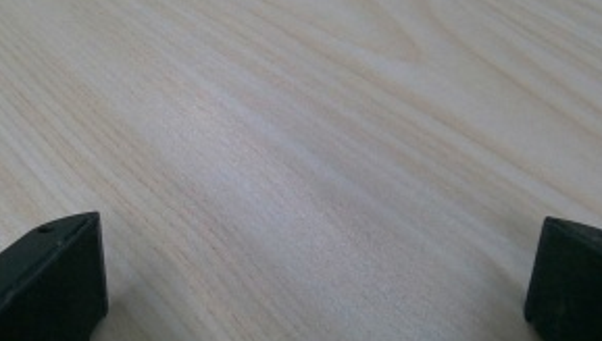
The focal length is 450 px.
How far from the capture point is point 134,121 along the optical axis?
0.120 meters

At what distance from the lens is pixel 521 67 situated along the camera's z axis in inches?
5.41

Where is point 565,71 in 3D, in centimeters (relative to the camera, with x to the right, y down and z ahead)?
(7.6, -2.8, 13.7)

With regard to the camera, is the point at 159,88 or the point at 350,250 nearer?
the point at 350,250

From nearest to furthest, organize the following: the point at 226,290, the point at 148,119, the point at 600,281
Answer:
the point at 600,281, the point at 226,290, the point at 148,119

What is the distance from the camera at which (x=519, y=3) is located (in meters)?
0.152

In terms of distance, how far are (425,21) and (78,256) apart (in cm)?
12.2

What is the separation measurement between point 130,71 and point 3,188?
0.152 ft

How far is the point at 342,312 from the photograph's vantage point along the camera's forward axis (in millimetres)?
97

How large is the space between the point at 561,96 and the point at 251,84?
0.285 ft

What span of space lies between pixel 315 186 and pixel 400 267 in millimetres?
28

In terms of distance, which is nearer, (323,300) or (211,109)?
(323,300)

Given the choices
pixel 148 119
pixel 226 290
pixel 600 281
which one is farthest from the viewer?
pixel 148 119

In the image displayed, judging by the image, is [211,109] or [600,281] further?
[211,109]

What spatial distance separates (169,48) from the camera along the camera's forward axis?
13.4 centimetres

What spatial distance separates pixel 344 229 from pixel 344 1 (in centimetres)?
7.9

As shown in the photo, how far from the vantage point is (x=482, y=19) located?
14.7 cm

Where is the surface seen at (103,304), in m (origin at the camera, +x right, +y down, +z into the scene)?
(-0.042, 0.028, 0.091)

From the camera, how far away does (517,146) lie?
0.123m

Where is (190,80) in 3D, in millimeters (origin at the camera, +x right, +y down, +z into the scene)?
(-31, -26, 128)

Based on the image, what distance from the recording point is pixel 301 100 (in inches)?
4.97

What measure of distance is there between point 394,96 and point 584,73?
0.186 feet

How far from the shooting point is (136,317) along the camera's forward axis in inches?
3.69
